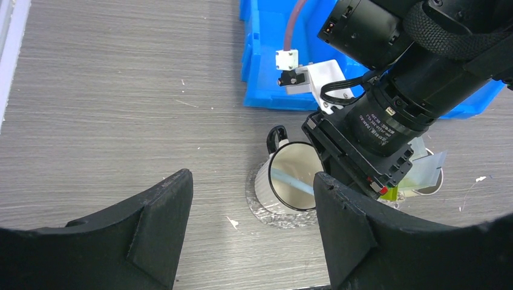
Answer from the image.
sideways move to the white mug at x=284, y=180 (centimetres): 3.7 right
the white mug at x=284, y=180 distance along gripper axis (centimetres): 9.4
